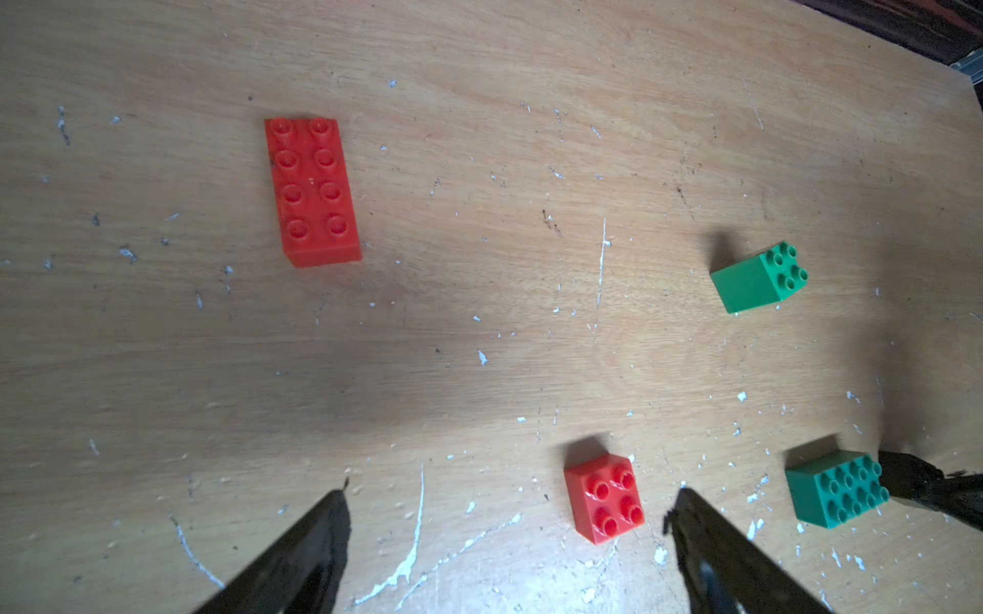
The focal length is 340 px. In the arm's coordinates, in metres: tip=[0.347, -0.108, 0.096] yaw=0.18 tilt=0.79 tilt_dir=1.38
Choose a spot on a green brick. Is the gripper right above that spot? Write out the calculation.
Green brick: pixel (834, 487)
Where the gripper would land: (444, 461)
Gap right in the picture ≈ 0.260 m
Gap up in the picture ≈ -0.026 m
Picture right, in the arm's axes = (cos(yaw), sin(yaw)) = (cos(0.18), sin(0.18)) = (0.984, 0.179)
Picture up, in the arm's axes = (-sin(yaw), cos(yaw)) = (-0.179, 0.984)
Move = gap right × picture right + gap up × picture up = 0.260 × (0.984, 0.179) + (-0.026) × (-0.179, 0.984) = (0.260, 0.021) m
Target = tip + move = (0.347, -0.108) + (0.260, 0.021) = (0.607, -0.087) m
Length of the move = √(0.260² + 0.021²) = 0.261 m
Lined up (within 0.02 m)? 0.261 ≥ 0.02, so no
